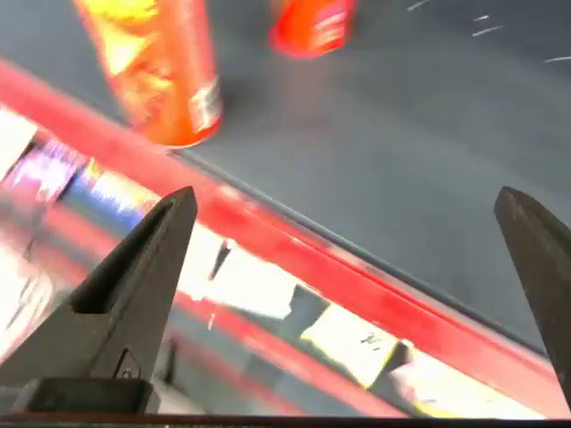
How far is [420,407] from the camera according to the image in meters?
0.60

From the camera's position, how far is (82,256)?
74.8cm

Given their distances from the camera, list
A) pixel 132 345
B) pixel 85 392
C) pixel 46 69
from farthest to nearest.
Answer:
pixel 46 69, pixel 132 345, pixel 85 392

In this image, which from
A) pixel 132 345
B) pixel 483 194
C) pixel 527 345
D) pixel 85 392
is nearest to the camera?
pixel 85 392

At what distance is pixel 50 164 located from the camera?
2.549 ft

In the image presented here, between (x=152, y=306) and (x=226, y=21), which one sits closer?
(x=152, y=306)

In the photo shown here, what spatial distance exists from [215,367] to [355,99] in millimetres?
735

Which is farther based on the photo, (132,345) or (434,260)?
(434,260)

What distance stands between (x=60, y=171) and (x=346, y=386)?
2.150 feet

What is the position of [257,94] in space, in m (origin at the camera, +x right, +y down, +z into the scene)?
(-0.024, -0.104, 0.344)

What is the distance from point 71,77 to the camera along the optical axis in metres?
0.35

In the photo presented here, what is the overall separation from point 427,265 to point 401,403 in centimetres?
44.6

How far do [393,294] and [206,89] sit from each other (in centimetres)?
19.4

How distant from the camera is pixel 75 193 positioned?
2.481ft

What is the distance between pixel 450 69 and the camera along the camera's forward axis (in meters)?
0.38

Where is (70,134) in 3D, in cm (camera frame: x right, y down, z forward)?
(-17.3, -6.4, 32.9)

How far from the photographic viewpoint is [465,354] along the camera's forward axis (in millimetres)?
268

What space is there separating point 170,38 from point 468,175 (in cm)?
24.3

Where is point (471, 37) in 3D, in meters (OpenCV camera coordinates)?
(0.196, -0.186, 0.396)

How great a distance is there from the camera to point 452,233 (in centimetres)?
28.5

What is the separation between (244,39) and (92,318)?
359 mm

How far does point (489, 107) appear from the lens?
0.36 m

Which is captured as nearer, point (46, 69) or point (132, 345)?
point (132, 345)
